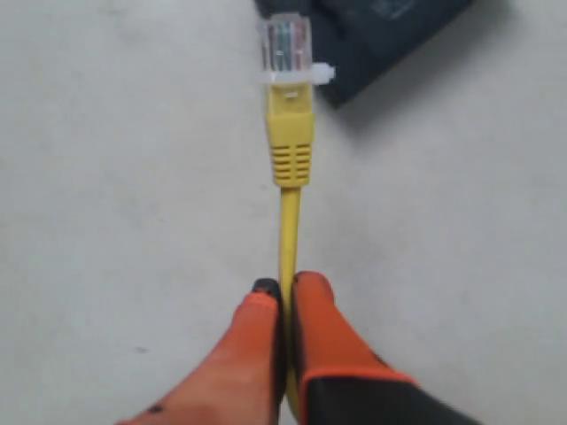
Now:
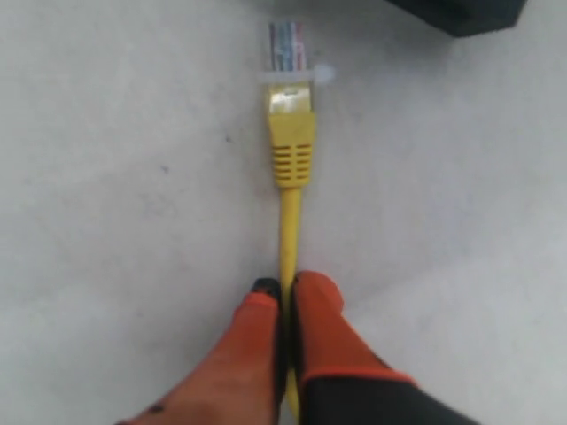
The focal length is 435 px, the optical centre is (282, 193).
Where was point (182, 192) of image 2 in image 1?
[275, 209]
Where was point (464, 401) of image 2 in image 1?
[511, 370]
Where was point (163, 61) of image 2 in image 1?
[259, 128]
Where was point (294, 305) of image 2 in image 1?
on the gripper
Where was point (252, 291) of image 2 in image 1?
on the gripper
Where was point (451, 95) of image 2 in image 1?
[459, 127]
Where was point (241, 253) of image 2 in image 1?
[316, 249]
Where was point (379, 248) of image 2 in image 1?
[418, 242]
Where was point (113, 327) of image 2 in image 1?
[236, 300]
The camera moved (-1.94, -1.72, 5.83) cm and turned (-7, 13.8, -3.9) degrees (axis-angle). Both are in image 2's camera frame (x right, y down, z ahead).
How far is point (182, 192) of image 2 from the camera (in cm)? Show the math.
Same point in image 1: (275, 209)
Lens distortion: small
With the camera's turn undone = (275, 209) rotated by (7, -13.8, 3.9) degrees = (168, 151)
Parallax in y = 151 - 192 = -41 px
Pixels from centre = 151 - 193 = -42 px
Depth = (focal length * move down - pixels from centre * move ahead) / parallax = (435 * (-1.72) - (-42) * 5.83) / (-41) = (-748.2 - (-244.86)) / (-41) = -503.34 / (-41) = 12.3 cm
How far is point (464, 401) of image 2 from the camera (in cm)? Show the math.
Same point in image 1: (511, 370)
Lens distortion: small
With the camera's turn undone = (511, 370) rotated by (7, -13.8, 3.9) degrees = (375, 309)
Parallax in y = 309 - 401 = -92 px
Pixels from centre = 309 - 193 = 116 px
Depth = (focal length * move down - pixels from centre * move ahead) / parallax = (435 * (-1.72) - 116 * 5.83) / (-92) = (-748.2 - 676.28) / (-92) = -1424.48 / (-92) = 15.5 cm
